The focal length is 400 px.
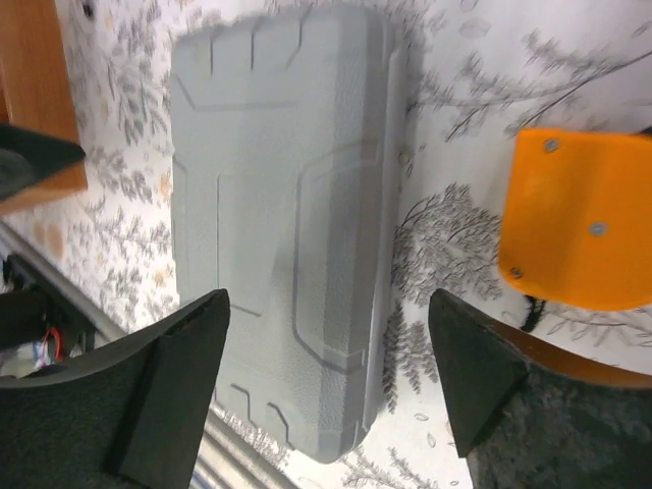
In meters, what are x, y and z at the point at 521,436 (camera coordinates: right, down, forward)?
(0.038, 0.037, 0.078)

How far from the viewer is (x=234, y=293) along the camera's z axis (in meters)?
0.192

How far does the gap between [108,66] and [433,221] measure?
0.294 meters

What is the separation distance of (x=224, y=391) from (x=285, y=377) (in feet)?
0.156

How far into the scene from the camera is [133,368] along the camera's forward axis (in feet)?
0.261

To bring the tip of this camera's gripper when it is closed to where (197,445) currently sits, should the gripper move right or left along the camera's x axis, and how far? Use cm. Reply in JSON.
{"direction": "left", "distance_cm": 3.8}

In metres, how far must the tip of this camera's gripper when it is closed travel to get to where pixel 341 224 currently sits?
0.029

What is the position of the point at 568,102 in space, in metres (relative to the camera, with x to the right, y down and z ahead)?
(0.088, -0.054, 0.145)

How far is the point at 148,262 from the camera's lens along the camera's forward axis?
0.323 m

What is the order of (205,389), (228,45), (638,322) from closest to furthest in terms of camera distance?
(205,389) < (638,322) < (228,45)

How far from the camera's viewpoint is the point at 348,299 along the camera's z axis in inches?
6.32

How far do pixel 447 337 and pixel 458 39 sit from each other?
0.122 metres

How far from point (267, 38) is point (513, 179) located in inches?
4.36

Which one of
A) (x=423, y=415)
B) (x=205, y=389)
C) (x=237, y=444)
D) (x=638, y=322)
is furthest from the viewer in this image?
(x=237, y=444)

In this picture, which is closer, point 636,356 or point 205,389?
point 205,389

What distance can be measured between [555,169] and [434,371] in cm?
10.6

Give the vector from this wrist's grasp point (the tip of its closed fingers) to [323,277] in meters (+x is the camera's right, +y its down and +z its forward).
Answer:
(-0.002, -0.007, 0.013)

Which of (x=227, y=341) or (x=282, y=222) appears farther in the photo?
(x=227, y=341)

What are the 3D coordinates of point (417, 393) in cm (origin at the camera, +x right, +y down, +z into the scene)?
(4.4, 7.2, 19.9)

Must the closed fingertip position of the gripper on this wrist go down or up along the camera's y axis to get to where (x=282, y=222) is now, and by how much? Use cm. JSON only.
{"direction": "up", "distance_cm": 3.0}

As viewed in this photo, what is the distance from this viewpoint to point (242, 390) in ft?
0.653

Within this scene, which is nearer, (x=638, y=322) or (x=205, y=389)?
(x=205, y=389)

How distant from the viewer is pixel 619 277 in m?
0.127

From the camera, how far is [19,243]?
0.484 m

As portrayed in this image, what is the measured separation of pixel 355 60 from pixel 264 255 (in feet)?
0.286

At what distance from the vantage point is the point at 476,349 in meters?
0.101

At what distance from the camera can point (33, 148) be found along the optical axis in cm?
26.3
